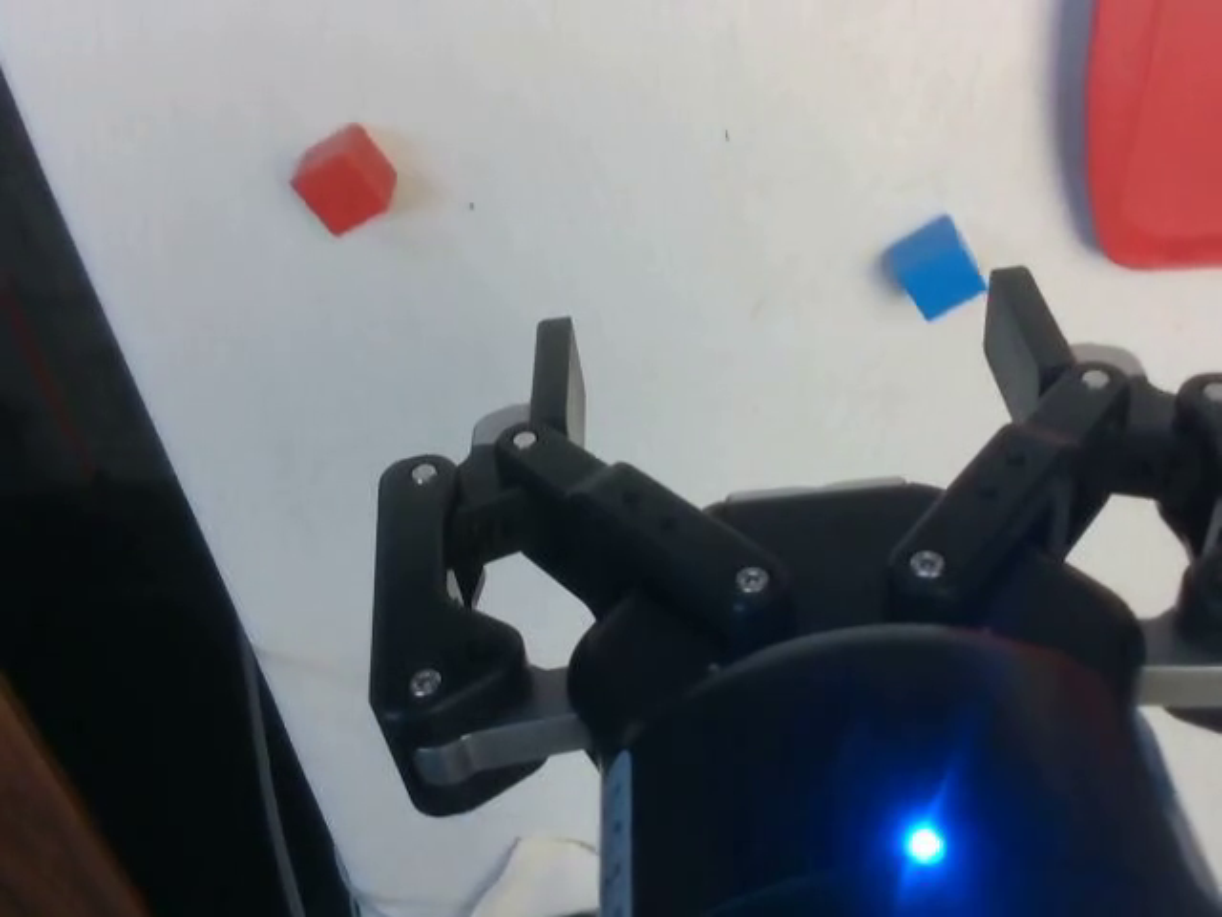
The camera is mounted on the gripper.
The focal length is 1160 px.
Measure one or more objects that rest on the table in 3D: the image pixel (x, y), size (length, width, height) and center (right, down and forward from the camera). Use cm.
- red cube: [344, 178], [3.2, 3.2, 3.0], [-10.9, -11.9, 48.7] cm
- blue cube: [934, 266], [3.2, 2.6, 3.1], [14.1, -8.3, 50.9] cm

